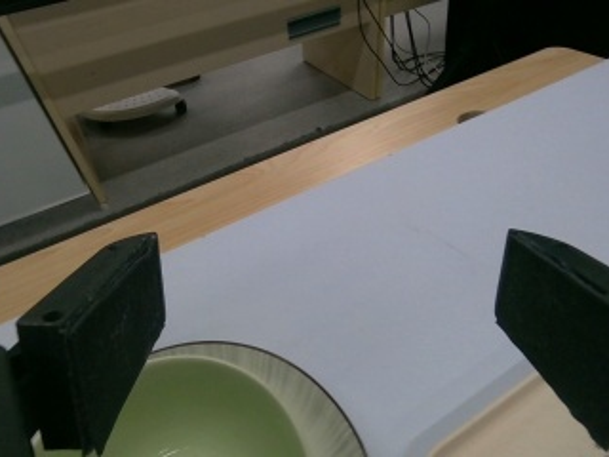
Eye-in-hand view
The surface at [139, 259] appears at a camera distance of 82 millimetres.
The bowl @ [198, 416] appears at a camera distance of 200 millimetres.
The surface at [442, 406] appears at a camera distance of 236 millimetres.
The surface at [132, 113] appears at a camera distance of 1609 millimetres.
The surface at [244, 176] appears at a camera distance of 439 millimetres.
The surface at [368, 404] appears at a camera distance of 240 millimetres.
